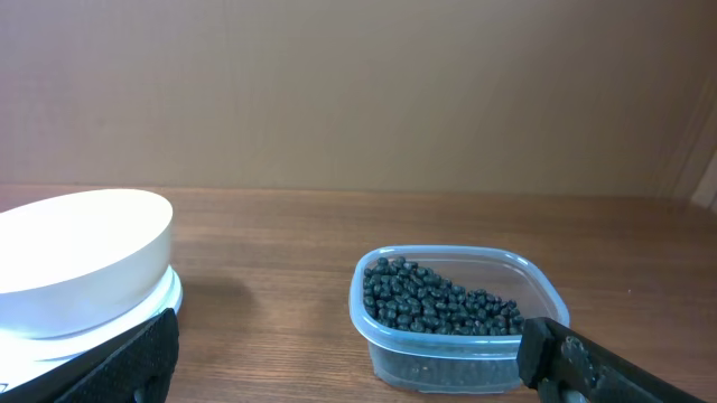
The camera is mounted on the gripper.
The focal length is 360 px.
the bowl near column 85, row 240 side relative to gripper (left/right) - left
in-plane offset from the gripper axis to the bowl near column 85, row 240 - left by 28.1 centimetres; down by 12.1 centimetres
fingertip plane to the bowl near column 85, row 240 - 24.9 centimetres
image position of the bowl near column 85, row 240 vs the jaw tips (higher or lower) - higher
